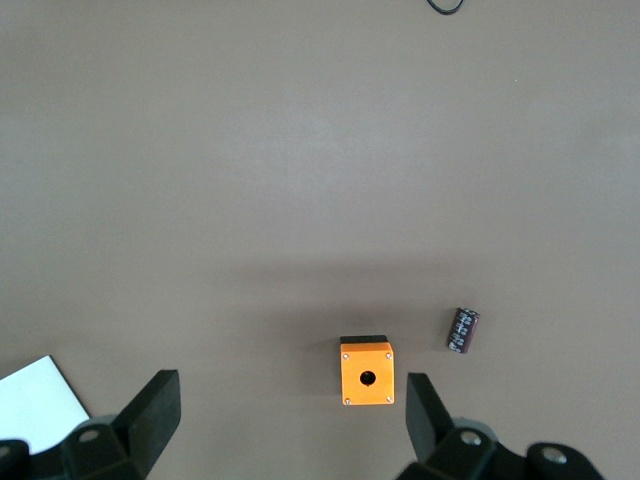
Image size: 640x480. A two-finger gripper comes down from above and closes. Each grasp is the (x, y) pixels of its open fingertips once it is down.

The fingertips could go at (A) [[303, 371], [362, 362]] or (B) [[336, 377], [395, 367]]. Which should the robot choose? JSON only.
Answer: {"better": "B", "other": "finger_hits_object"}

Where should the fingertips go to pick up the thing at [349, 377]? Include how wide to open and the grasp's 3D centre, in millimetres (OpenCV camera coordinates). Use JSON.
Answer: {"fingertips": [[335, 369], [397, 367]], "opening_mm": 90, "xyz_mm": [64, 186, 566]}

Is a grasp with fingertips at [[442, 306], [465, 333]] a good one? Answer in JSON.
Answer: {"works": false, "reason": "finger_hits_object"}

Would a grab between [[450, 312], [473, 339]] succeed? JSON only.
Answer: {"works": true}

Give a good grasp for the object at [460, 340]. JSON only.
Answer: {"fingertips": [[440, 319], [482, 335]]}

